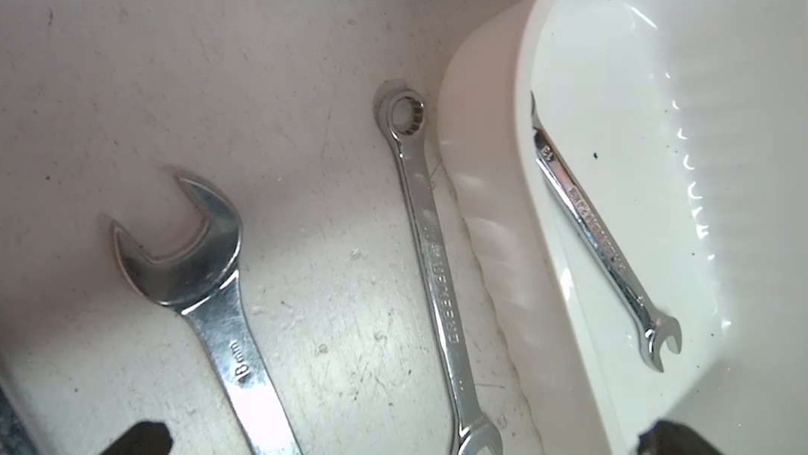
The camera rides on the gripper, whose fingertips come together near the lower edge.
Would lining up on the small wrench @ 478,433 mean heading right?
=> Yes.
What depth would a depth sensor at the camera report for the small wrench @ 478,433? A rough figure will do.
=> About 20 centimetres.
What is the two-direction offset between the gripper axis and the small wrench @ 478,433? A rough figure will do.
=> Right 3 centimetres; down 9 centimetres.
